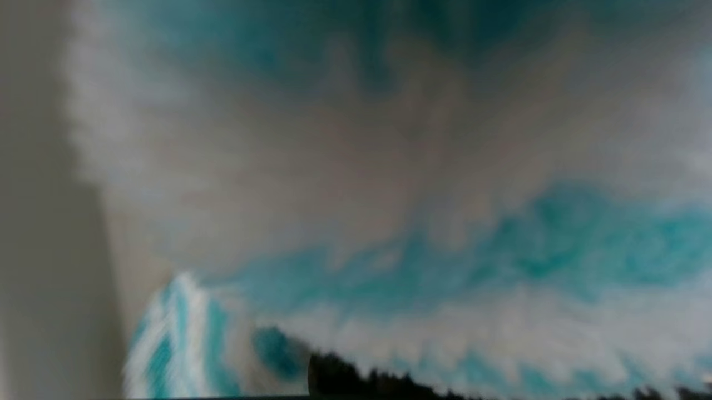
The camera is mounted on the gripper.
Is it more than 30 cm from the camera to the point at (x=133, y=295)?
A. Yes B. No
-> B
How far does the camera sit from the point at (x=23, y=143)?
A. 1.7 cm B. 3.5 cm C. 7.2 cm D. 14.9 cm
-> D
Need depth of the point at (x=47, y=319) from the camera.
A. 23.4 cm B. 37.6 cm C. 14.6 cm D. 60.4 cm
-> C
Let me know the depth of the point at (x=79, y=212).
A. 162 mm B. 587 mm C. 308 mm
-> A
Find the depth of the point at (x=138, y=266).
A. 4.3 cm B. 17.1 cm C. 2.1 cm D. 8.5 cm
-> B
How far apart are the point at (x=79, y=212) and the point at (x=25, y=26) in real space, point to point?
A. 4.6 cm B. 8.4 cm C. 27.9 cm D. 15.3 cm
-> B
